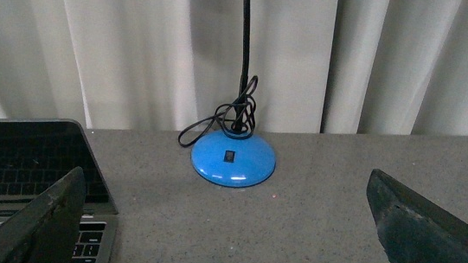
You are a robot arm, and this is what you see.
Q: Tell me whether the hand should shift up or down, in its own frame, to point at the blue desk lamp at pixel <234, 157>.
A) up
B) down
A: B
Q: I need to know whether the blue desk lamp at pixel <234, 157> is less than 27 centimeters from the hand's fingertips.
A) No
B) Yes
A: A
